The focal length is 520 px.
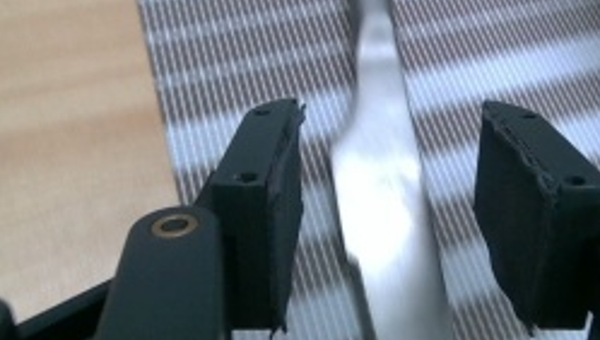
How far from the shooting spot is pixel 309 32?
0.134 meters

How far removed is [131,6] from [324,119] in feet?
0.188

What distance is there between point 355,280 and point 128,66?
0.241 ft

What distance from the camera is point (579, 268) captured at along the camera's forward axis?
72 mm

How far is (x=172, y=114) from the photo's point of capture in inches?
4.87

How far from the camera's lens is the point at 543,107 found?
12.9cm

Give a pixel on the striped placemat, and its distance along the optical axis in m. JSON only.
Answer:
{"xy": [519, 8], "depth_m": 0.140}

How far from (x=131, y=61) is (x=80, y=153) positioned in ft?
0.083

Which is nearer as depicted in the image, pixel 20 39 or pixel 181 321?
pixel 181 321

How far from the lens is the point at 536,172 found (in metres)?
0.075

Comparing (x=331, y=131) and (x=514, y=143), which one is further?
(x=331, y=131)

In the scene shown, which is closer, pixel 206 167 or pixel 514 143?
pixel 514 143

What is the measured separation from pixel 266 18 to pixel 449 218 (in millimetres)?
68

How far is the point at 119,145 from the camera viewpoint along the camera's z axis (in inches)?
4.74

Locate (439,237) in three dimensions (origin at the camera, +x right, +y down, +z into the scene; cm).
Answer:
(3.1, 1.5, 11.5)

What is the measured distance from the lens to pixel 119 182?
0.118 metres

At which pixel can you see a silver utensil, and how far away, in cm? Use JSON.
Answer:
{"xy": [377, 90], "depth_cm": 12.6}

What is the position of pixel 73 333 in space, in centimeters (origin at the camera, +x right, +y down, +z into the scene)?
(-2.8, 2.1, 6.9)

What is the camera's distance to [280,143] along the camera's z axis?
3.45 inches
